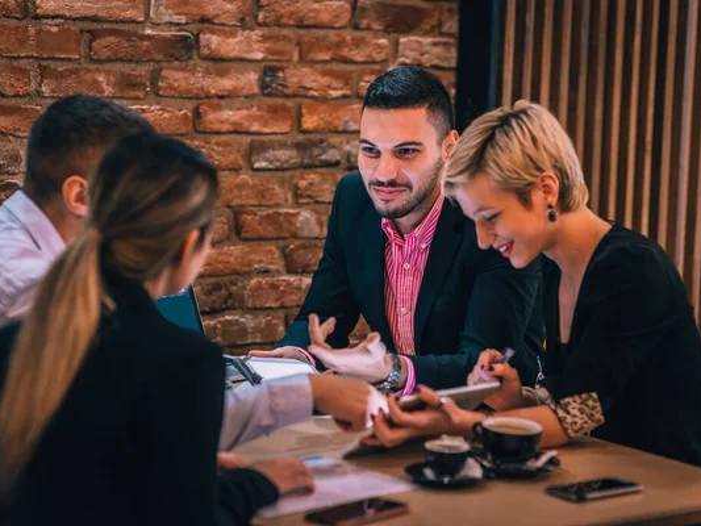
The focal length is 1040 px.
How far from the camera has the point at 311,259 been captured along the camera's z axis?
319 cm

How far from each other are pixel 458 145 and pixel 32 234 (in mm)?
764

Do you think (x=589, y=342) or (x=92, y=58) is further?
(x=92, y=58)

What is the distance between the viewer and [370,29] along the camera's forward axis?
3171 mm

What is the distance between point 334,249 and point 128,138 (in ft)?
4.68

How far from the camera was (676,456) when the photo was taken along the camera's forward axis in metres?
1.77

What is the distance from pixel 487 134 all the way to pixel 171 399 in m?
0.88

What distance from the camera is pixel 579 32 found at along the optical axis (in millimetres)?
3351

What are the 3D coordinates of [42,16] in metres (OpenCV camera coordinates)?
(-0.82, -0.66, 2.78)

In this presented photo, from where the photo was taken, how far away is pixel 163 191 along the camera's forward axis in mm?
1284

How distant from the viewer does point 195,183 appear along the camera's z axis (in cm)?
131

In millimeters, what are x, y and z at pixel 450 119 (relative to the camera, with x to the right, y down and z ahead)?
(255, -367, 2642)

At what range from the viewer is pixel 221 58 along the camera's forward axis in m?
3.01

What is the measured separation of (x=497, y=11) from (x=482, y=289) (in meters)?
1.19

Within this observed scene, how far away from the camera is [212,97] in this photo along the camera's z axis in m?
3.01

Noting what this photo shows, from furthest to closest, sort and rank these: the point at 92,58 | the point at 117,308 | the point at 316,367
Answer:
the point at 92,58 > the point at 316,367 > the point at 117,308

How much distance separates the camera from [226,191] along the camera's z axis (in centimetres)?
306

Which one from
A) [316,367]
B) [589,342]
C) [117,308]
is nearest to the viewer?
[117,308]

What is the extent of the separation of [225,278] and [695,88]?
171 cm

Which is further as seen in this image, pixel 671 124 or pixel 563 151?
pixel 671 124

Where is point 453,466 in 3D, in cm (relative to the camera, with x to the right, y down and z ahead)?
(15, 29, 150)

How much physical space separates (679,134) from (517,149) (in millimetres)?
1893

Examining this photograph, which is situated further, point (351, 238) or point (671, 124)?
point (671, 124)
